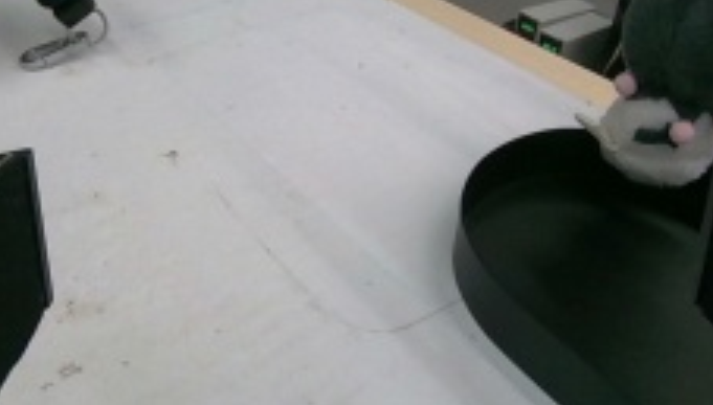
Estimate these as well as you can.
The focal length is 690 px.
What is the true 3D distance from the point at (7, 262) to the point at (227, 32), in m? About 0.442 m apart.
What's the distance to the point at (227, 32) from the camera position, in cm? Estimated at 49.5 cm.
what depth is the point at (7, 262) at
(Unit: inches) Maybe 3.1 in.
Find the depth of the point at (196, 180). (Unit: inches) Its depth is about 14.0 in.
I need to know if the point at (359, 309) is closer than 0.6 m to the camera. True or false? True.
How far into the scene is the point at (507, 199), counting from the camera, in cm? It's 35.6 cm away.
